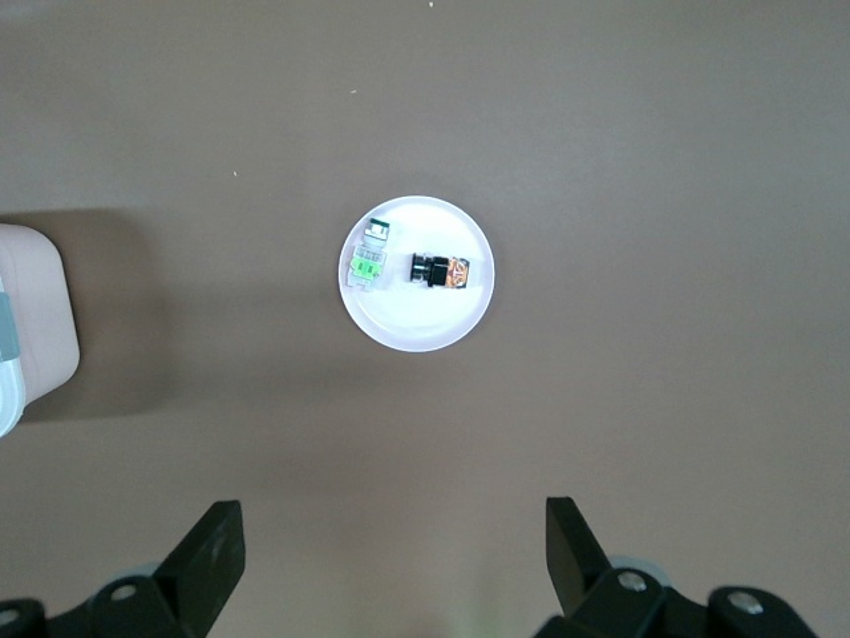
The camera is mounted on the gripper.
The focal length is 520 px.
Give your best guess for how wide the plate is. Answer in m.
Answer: 0.184 metres
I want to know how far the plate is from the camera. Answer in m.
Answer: 0.631 metres
